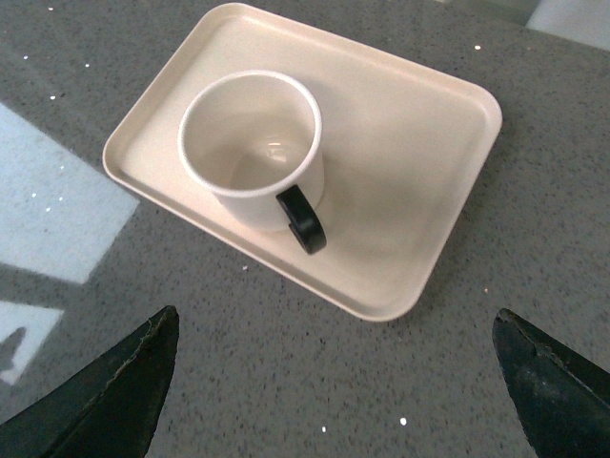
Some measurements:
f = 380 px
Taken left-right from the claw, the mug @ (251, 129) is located 53 millimeters to the left.
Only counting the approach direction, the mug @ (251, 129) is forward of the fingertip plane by 232 millimeters.
